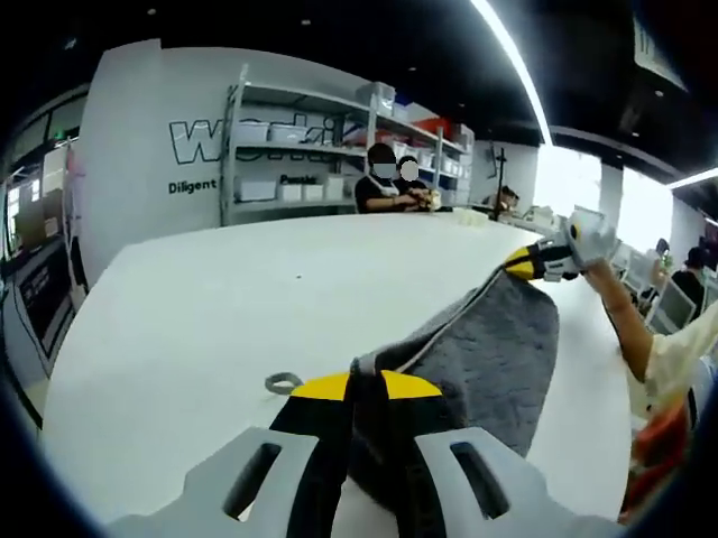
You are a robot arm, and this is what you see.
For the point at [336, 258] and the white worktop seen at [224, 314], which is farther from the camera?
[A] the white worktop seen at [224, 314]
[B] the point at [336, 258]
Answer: B
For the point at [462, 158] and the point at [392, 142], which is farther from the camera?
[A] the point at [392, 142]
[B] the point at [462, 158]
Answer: B
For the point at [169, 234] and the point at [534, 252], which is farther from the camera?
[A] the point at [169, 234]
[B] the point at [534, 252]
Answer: A
